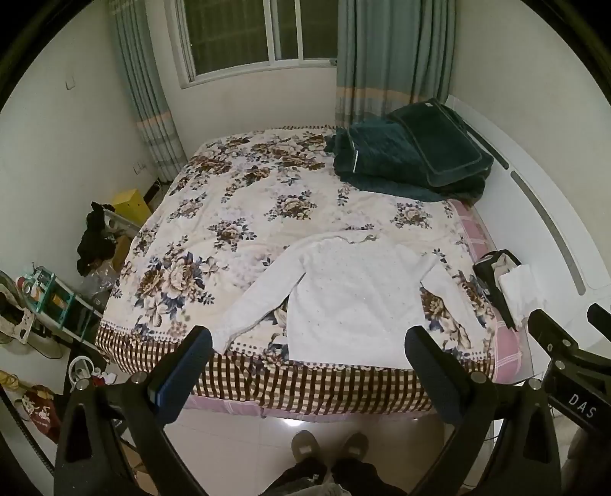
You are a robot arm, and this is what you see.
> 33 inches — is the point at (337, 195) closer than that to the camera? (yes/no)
no
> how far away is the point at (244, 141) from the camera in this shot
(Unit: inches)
roughly 58.4 inches
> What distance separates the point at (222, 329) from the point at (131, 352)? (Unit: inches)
roughly 15.8 inches
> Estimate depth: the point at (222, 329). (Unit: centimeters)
roughly 68.6 centimeters
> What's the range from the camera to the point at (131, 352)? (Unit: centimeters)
roughly 62.2 centimeters
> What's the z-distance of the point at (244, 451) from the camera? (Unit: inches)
roughly 30.5 inches
